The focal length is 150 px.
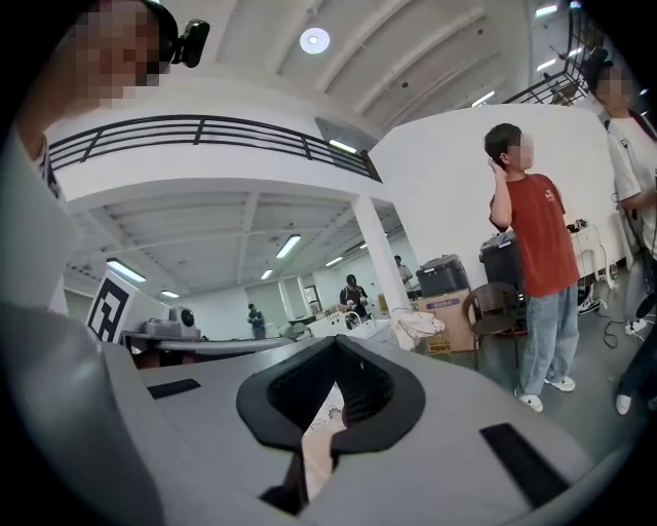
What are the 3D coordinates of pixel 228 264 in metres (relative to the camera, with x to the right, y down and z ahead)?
(-2.524, 0.068, 3.336)

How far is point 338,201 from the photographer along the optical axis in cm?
262.3

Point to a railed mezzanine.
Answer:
(195, 128)

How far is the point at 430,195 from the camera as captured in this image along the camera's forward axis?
82.59 inches

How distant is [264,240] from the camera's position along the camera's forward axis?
3.032 m

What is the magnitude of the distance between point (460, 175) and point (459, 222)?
0.698 m

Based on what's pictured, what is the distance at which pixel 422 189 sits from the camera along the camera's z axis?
218.1 centimetres

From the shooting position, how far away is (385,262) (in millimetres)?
1952

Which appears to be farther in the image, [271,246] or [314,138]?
[271,246]

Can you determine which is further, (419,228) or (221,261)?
(221,261)

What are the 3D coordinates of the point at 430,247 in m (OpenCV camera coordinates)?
(1.562, -0.235, 2.234)

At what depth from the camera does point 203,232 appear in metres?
1.925

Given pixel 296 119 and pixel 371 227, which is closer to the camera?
pixel 371 227

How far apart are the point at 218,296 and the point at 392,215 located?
5920mm

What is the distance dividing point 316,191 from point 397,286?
155.4 cm

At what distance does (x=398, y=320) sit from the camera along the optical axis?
129.7cm

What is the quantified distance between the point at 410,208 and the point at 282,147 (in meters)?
2.199

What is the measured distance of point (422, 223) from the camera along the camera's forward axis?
7.496 ft
